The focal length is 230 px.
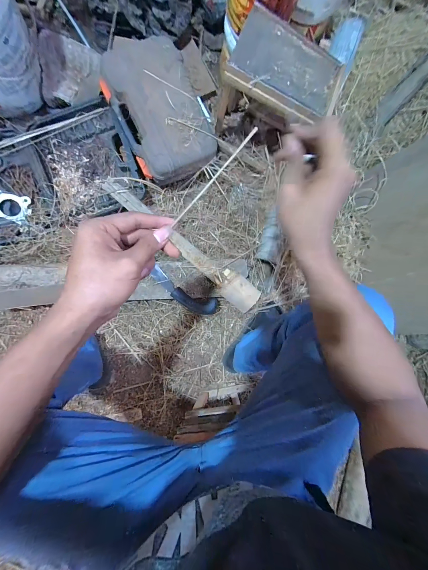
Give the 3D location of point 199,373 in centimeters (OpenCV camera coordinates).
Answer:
(-5.0, 30.8, 79.3)

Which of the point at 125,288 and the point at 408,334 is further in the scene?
the point at 408,334

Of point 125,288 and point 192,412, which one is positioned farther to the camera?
point 192,412

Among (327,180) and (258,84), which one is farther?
(258,84)

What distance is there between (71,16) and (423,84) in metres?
1.185

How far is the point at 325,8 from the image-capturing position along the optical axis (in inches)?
27.47

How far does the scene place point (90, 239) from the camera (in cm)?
21.1

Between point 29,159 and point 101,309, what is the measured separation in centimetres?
77.9

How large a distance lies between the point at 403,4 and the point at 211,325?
1.175 m

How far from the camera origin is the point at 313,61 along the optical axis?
1.846 ft

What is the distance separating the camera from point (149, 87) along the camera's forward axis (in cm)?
63.3

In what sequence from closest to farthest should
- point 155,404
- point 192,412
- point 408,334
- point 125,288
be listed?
point 125,288
point 192,412
point 155,404
point 408,334

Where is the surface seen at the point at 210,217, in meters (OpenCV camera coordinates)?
(-0.010, -0.231, 0.790)

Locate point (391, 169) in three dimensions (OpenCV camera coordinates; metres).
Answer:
(0.488, -0.317, 0.630)

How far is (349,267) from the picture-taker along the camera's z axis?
698mm

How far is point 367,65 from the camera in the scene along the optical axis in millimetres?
737

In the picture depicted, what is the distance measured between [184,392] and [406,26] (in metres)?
1.338

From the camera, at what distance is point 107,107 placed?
71.1 cm

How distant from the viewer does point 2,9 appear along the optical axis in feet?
1.661

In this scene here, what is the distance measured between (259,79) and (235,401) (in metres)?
0.906

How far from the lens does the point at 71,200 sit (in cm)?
72.9

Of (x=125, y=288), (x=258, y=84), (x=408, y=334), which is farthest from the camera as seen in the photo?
(x=408, y=334)

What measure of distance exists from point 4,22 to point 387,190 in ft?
3.354
